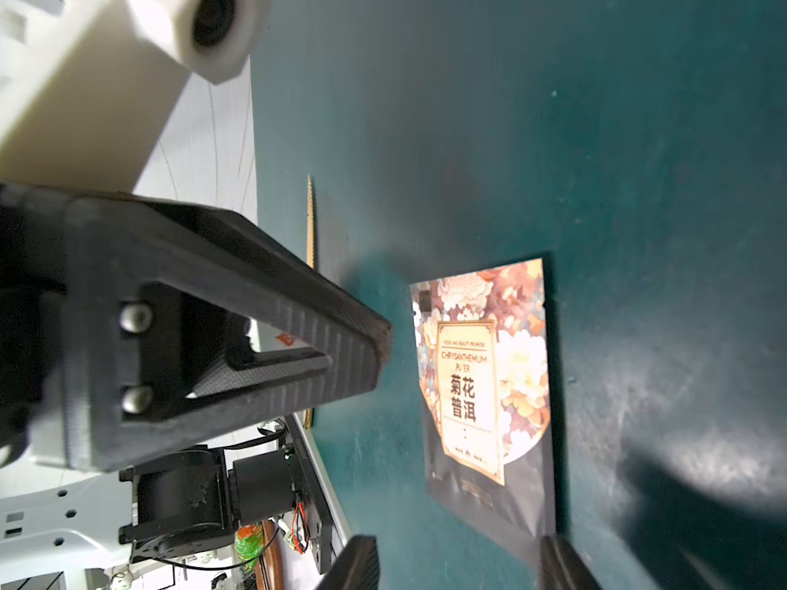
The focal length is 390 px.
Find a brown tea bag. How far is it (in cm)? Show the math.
Position in the image: (480, 385)
Edges: (476, 272), (493, 539)
Size in pixels = sqrt((493 - 476)^2 + (539 - 272)^2) = 268 px
Real size ≈ 9.1 cm
Distance from the camera = focal length * real size / size in pixels = 390 * 9.1 / 268 = 13.2 cm
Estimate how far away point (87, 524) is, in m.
0.292
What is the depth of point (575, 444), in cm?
11.0
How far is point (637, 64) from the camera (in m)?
0.088
